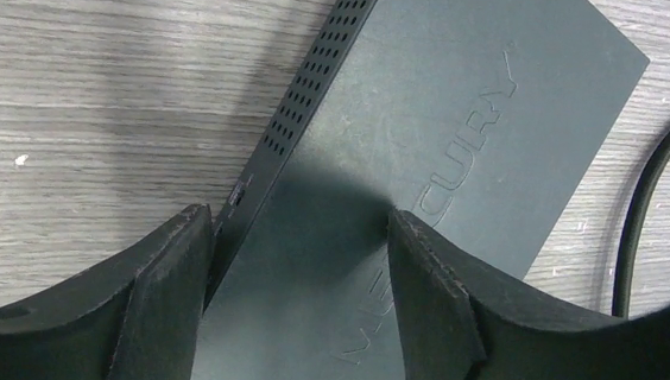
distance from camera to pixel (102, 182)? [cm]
Roughly 14 centimetres from the viewpoint.
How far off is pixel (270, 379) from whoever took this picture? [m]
Roughly 0.15 metres.
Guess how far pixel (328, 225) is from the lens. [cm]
I'd say 14 centimetres.
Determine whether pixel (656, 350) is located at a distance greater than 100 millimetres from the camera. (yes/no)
no
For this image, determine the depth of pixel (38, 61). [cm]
That's 12 centimetres.
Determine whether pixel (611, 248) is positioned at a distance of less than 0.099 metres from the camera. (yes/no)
no
